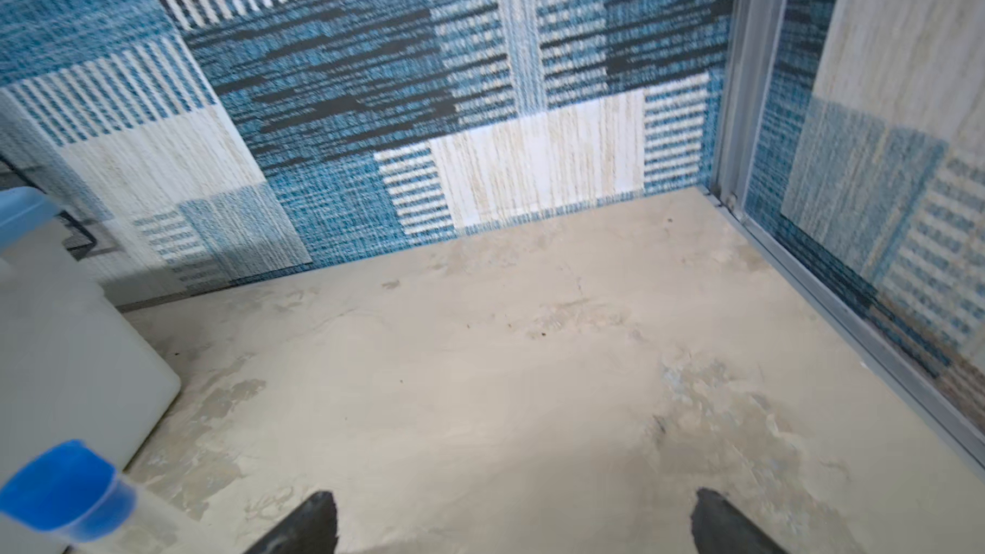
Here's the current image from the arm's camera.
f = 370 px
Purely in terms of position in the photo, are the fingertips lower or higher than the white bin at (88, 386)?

Lower.

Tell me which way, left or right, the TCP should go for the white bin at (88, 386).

Left.

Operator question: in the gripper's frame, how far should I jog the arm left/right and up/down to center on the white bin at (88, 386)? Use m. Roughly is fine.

0.31 m to the left, 0.08 m down.

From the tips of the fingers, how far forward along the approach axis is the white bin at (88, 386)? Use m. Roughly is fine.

0.15 m.

